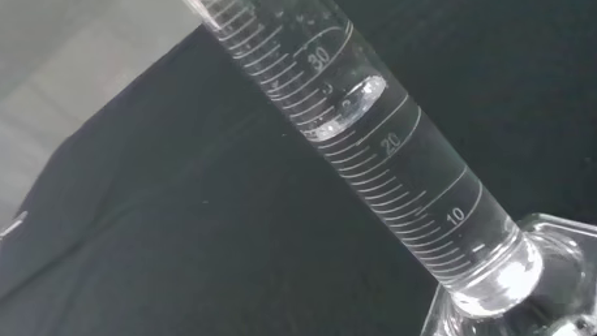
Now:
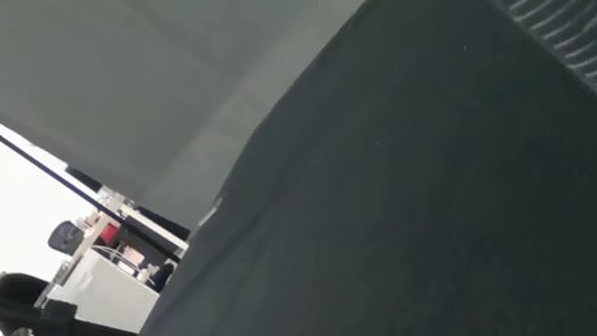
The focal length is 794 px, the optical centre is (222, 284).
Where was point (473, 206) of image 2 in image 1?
[300, 292]
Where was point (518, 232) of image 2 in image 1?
[339, 325]
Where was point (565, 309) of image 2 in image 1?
out of view
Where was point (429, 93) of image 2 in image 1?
[253, 171]
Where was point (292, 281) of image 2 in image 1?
[126, 324]
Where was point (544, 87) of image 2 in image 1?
[355, 201]
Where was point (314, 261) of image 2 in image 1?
[149, 308]
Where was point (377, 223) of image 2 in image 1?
[212, 286]
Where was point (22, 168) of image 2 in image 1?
out of view
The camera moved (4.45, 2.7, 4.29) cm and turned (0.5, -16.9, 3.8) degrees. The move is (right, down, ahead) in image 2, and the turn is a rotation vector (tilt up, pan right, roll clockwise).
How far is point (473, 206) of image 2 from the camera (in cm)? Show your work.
In image 1: (300, 292)
Lens distortion: small
Without the rotation = (300, 292) rotated by (-0.5, 16.9, -3.8) degrees = (552, 286)
Parallax in y = 286 - 206 = 80 px
Pixels from centre = 286 - 284 = 2 px
Depth = (focal length * move down - pixels from centre * move ahead) / parallax = (794 * 2.7 - 2 * 4.29) / 80 = (2143.8 - 8.58) / 80 = 2135.22 / 80 = 26.7 cm
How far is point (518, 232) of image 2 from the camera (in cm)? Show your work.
In image 1: (339, 325)
Lens distortion: small
Without the rotation = (339, 325) rotated by (-0.5, 16.9, -3.8) degrees = (600, 319)
Parallax in y = 319 - 232 = 87 px
Pixels from centre = 319 - 284 = 35 px
Depth = (focal length * move down - pixels from centre * move ahead) / parallax = (794 * 2.7 - 35 * 4.29) / 87 = (2143.8 - 150.15) / 87 = 1993.65 / 87 = 22.9 cm
